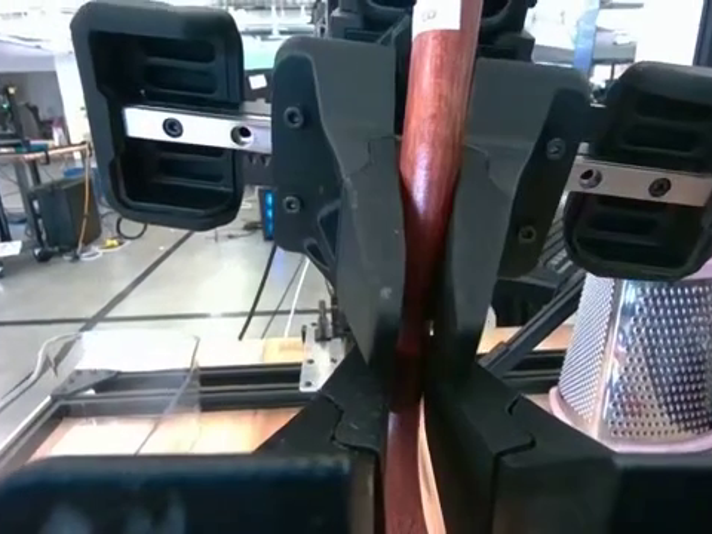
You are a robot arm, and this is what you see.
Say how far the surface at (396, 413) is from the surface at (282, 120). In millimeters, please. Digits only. 77
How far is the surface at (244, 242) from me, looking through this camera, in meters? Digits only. 4.351
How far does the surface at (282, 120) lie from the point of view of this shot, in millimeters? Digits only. 123
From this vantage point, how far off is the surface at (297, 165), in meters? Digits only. 0.128
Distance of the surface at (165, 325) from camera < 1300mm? No.
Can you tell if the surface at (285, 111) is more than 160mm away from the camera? No.
